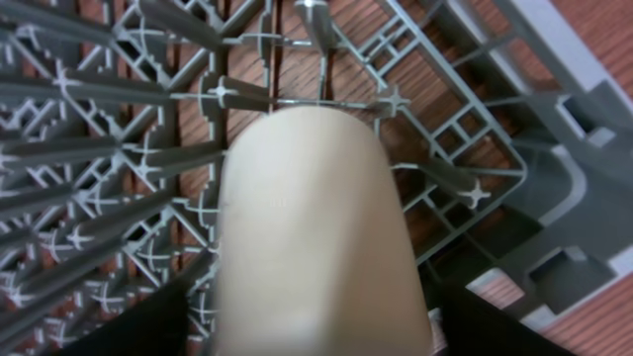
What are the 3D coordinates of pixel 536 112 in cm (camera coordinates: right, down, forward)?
(10.9, -3.2, 15.6)

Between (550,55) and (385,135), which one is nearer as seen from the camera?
(550,55)

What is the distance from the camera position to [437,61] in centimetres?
20.0

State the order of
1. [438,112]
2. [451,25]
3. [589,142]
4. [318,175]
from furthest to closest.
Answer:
1. [438,112]
2. [451,25]
3. [589,142]
4. [318,175]

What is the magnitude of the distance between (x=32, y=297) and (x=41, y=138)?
12.4 centimetres

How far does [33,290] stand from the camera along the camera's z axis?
0.563 ft

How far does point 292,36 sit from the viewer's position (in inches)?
8.42

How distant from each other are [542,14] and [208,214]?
0.20 m

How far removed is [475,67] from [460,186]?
9.7cm

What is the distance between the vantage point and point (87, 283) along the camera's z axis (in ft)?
0.83

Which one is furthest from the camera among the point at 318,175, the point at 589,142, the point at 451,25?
the point at 451,25

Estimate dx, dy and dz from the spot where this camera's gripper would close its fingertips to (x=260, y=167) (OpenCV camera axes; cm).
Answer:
(-1.6, -3.7, 0.1)

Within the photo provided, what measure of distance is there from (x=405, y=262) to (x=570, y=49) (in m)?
0.10

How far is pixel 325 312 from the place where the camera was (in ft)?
0.23

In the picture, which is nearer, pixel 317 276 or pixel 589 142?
pixel 317 276

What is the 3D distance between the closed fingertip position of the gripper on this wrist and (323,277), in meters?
0.02

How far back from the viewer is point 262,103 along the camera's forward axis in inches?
7.42

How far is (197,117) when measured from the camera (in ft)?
0.77

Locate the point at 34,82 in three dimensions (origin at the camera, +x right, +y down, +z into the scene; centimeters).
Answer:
(-18.0, -6.0, 20.4)

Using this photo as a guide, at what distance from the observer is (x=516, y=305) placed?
0.14 meters

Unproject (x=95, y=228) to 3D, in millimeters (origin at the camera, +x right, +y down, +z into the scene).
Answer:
(-114, 27, 166)

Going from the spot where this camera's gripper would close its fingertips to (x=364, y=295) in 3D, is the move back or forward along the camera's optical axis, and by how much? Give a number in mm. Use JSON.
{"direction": "back", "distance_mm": 21}

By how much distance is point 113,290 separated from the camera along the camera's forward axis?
0.783 feet

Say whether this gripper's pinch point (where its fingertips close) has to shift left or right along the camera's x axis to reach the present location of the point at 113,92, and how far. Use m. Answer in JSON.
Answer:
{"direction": "left", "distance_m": 0.107}

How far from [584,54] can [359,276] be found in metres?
0.12

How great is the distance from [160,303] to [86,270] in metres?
0.18

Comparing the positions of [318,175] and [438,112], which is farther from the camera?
[438,112]
